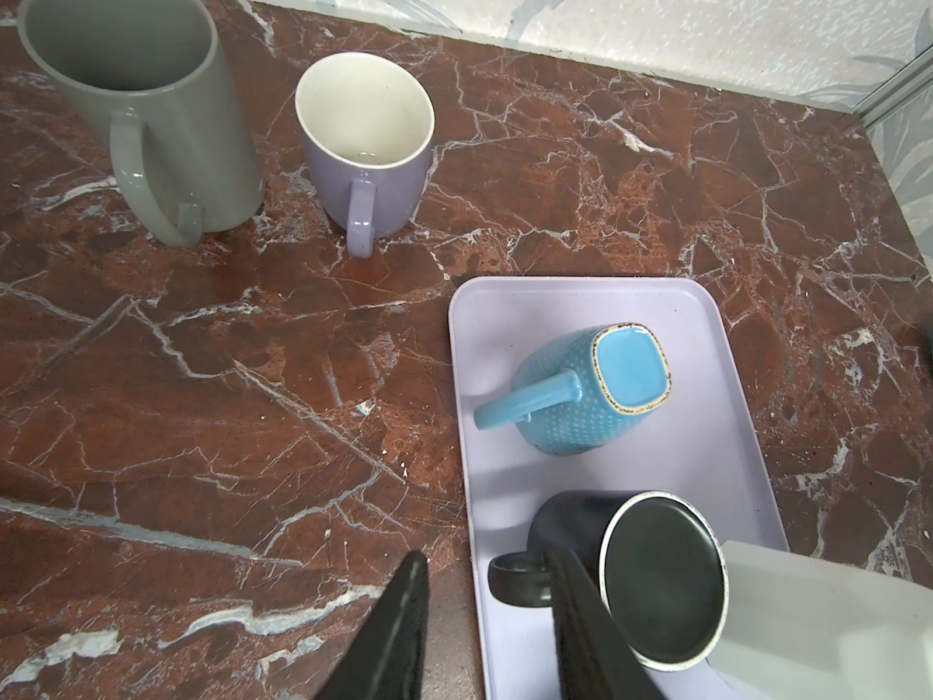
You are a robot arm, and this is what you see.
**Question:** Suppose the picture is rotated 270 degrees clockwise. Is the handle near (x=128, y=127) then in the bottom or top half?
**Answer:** Bottom

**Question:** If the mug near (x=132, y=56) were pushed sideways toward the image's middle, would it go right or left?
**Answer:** Right

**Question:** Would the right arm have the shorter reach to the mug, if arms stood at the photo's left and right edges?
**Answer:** No

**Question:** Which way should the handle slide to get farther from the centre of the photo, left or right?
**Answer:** Left

